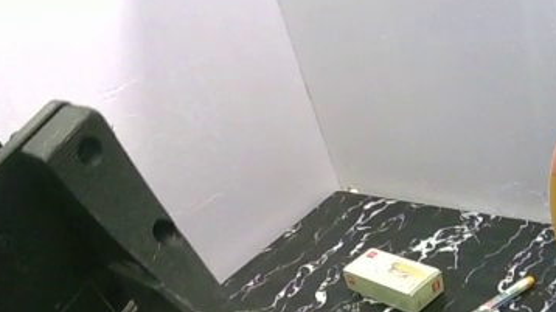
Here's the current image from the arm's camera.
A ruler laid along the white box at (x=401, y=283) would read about 4.6 inches.
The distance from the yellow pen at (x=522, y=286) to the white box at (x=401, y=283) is 5.1 inches.
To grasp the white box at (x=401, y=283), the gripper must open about 2.2 inches.
